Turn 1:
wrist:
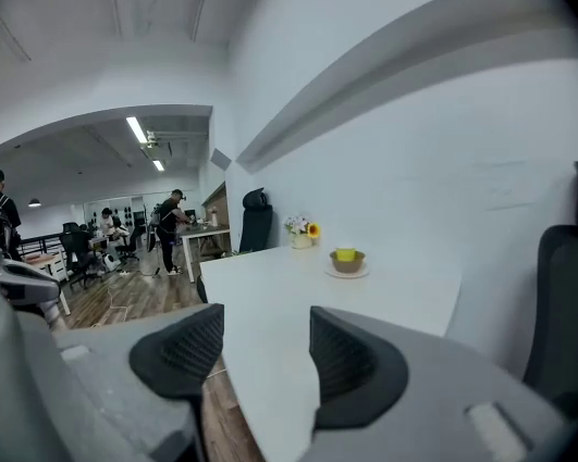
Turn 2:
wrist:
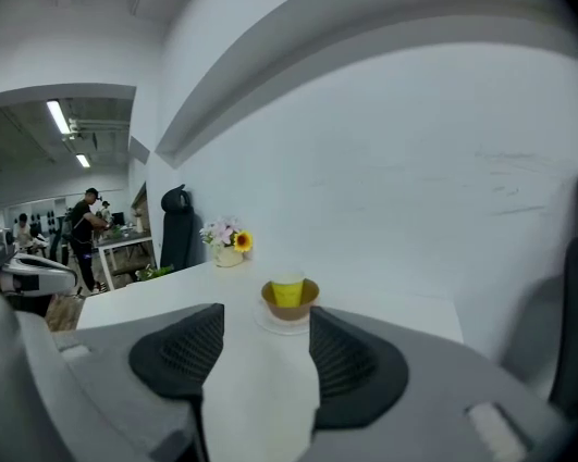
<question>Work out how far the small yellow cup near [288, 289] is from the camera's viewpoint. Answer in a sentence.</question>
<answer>It's about 30 cm away.</answer>
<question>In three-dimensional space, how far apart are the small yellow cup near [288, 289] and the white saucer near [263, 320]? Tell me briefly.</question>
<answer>About 8 cm, straight-line.</answer>
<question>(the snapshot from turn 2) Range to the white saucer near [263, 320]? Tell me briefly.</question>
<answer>30 cm, roughly.</answer>
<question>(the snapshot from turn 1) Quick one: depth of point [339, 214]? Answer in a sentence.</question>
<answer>Point [339, 214] sits about 75 cm away.</answer>
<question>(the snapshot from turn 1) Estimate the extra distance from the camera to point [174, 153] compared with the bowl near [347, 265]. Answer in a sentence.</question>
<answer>Depth difference is 343 cm.</answer>
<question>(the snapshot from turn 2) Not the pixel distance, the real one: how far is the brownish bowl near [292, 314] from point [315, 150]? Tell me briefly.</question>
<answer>Roughly 39 cm in a straight line.</answer>
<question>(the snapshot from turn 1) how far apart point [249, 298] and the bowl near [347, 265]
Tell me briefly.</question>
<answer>Straight line: 30 cm.</answer>
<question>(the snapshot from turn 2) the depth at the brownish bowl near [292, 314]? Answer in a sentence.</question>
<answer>Its depth is about 28 cm.</answer>
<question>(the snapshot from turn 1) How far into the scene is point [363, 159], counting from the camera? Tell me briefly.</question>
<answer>Approximately 60 cm.</answer>
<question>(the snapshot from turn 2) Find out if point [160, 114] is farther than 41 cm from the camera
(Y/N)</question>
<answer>Y</answer>
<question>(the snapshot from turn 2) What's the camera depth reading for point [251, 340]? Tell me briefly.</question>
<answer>Maybe 25 cm.</answer>
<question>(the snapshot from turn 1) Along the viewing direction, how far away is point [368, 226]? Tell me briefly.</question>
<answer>About 63 cm.</answer>
